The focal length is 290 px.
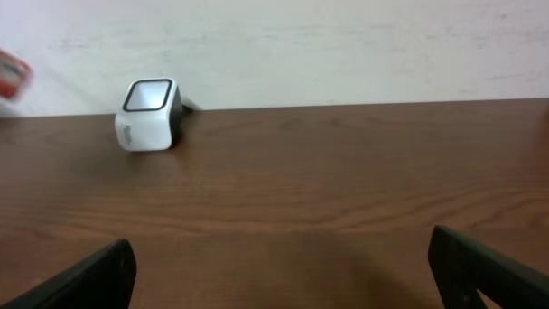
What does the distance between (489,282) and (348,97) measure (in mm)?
558

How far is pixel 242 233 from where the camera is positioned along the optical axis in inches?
12.65

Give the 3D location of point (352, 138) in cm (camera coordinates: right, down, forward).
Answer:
(13.0, -2.6, 48.7)

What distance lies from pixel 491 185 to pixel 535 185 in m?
0.053

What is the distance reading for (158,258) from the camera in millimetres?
297

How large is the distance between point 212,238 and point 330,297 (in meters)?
0.135

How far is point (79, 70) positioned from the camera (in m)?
0.578

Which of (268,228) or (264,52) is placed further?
(264,52)

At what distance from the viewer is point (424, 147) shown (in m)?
0.455

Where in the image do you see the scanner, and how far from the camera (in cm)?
(151, 113), 45.8 cm

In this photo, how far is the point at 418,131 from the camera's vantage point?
19.61 inches

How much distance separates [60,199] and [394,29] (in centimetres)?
59.6

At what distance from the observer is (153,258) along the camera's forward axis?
297 millimetres

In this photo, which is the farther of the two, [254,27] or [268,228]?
[254,27]

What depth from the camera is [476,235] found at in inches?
11.97

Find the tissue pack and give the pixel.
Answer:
(5, 70)

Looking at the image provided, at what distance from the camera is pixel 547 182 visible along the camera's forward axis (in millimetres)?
370

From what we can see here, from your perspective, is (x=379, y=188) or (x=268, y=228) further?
(x=379, y=188)

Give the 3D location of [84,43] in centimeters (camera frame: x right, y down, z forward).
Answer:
(-36.2, -21.1, 55.0)
